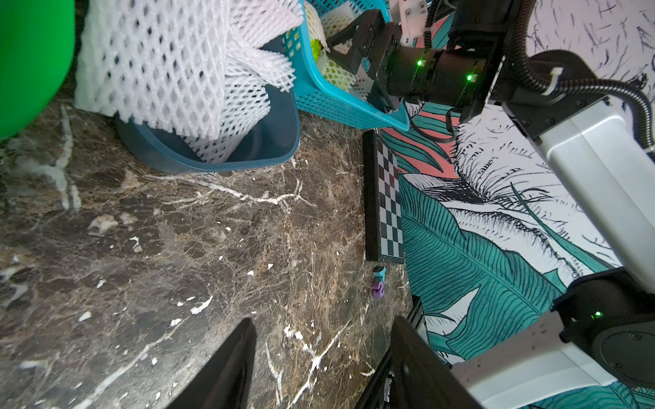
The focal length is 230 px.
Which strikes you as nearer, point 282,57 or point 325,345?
point 282,57

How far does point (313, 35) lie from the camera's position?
0.948 ft

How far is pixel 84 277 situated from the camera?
15.9 centimetres

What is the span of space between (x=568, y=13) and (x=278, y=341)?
0.793 metres

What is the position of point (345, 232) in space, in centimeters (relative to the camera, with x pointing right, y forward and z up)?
(4.4, 43.0, -5.9)

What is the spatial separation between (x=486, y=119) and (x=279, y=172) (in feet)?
1.801

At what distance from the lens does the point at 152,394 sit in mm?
178

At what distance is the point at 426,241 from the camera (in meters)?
0.677

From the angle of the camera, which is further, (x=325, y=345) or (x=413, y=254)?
(x=413, y=254)

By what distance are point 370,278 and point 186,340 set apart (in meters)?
0.354

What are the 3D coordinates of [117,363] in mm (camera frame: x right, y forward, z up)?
(-147, 166, -112)

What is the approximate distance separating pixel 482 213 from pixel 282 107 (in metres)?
0.577

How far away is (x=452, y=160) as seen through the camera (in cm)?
62.0

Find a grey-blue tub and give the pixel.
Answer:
(248, 156)

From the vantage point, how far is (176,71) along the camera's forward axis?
0.453ft

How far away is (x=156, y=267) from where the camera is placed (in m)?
0.193

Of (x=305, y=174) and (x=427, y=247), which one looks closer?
(x=305, y=174)

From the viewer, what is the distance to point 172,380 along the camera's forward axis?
0.620 feet
